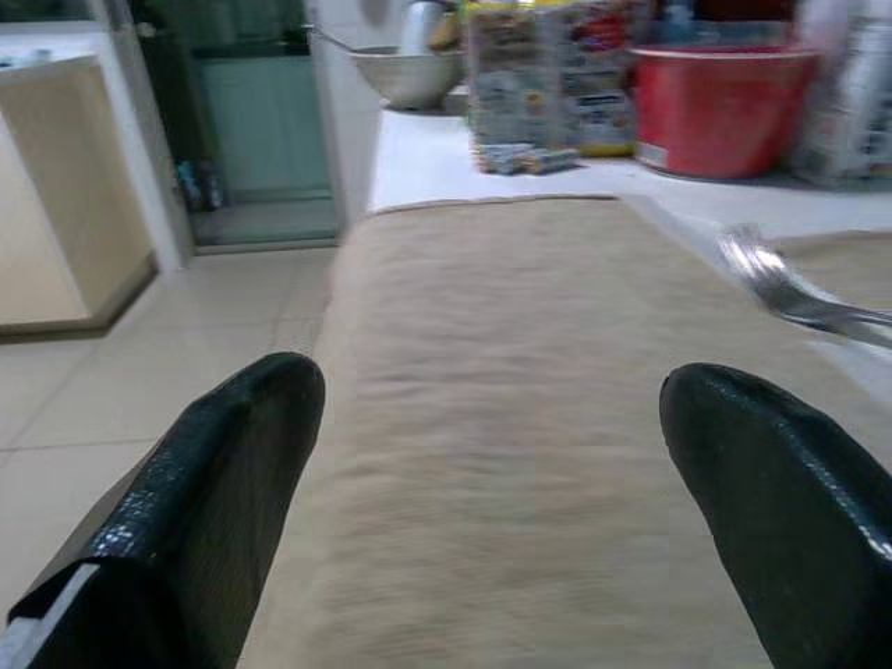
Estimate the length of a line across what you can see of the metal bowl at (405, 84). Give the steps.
True size ~ 6.4 cm
Endpoints: (404, 108), (408, 55)
Size in the image = sqrt((408 - 404)**2 + (108 - 55)**2) = 53 px
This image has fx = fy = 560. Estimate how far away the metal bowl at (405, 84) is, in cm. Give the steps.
Depth = focal length * true size / size in the image = 560 * 6.4 / 53 = 67.6 cm
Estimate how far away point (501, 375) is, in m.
0.204
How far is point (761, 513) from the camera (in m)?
0.075
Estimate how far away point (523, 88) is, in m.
0.452
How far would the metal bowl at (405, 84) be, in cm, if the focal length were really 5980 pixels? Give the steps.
Depth = focal length * true size / size in the image = 5980 * 6.4 / 53 = 722.1 cm
